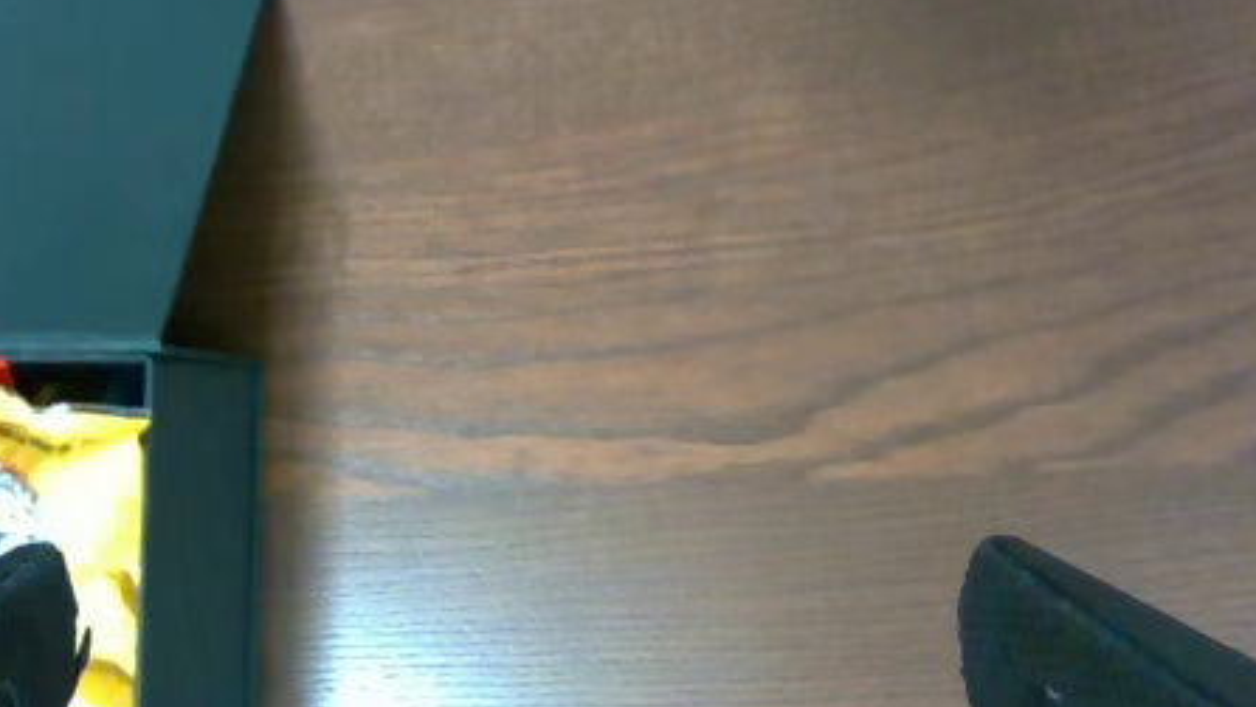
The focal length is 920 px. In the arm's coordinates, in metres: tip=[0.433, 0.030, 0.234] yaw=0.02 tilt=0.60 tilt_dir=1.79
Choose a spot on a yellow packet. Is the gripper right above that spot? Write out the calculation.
Yellow packet: at (40, 466)
Going straight down, the gripper lands at: (594, 478)
Error right in the image ≈ -0.165 m
Error up in the image ≈ 0.005 m
Image right, in the arm's axes = (cos(yaw), sin(yaw)) = (cos(0.02), sin(0.02)) = (1.000, 0.020)
Image up, in the arm's axes = (-sin(yaw), cos(yaw)) = (-0.020, 1.000)
Move = error right × image right + error up × image up = -0.165 × (1.000, 0.020) + 0.005 × (-0.020, 1.000) = (-0.165, 0.002) m
Goal = tip + move = (0.433, 0.030) + (-0.165, 0.002) = (0.268, 0.032) m
Length of the move = √((-0.165)² + 0.002²) = 0.165 m
Lined up (within 0.02 m)? 0.165 ≥ 0.02, so no
